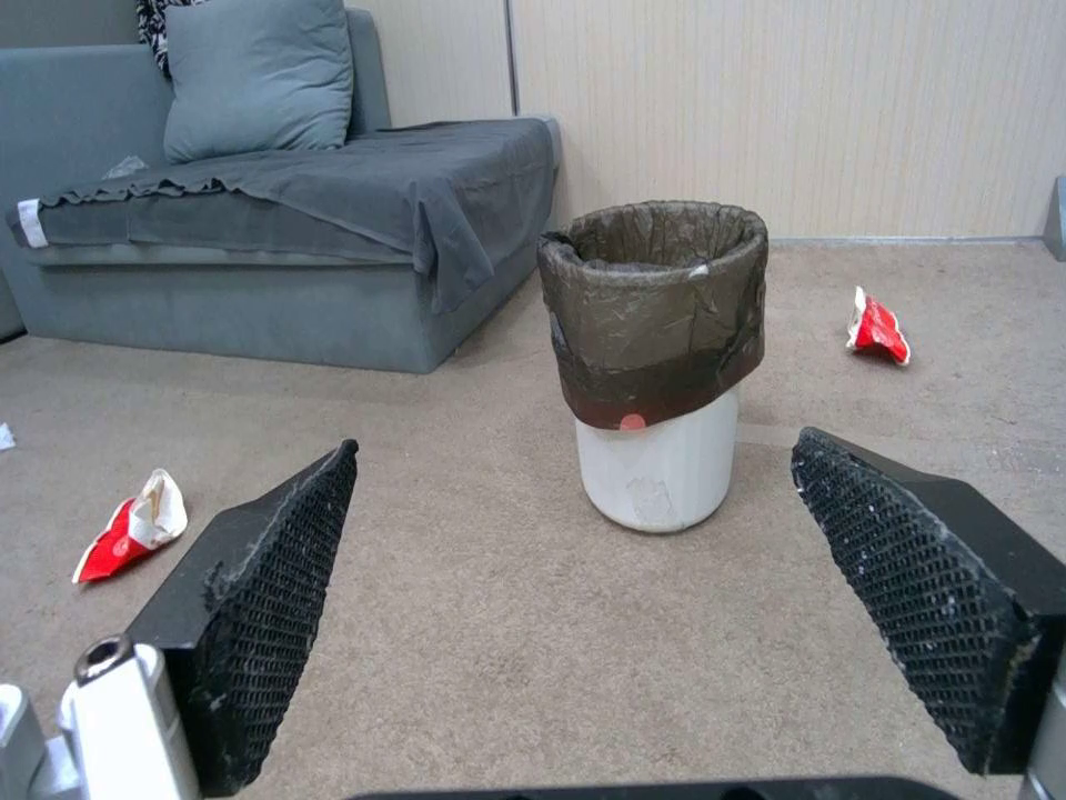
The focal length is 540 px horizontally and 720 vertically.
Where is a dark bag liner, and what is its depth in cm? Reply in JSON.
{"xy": [653, 285], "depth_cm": 53.1}
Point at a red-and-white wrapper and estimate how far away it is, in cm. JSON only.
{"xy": [150, 520], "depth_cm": 69.1}
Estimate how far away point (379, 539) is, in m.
0.697
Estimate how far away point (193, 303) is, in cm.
125.1
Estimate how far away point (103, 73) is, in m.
1.576
